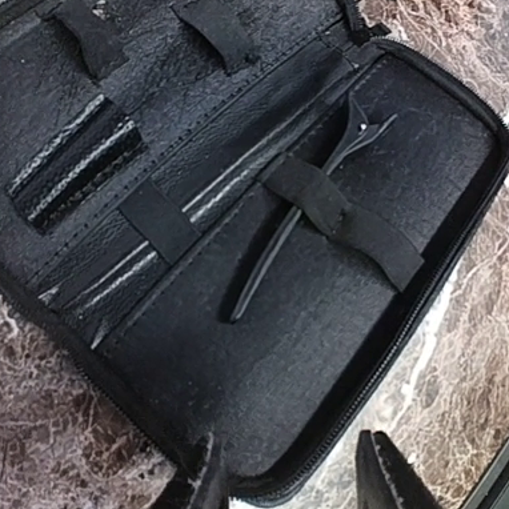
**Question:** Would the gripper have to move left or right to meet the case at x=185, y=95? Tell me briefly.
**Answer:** From the hand's current position, the case at x=185, y=95 is to the left.

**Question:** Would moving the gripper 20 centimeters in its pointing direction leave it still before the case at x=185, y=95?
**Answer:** No

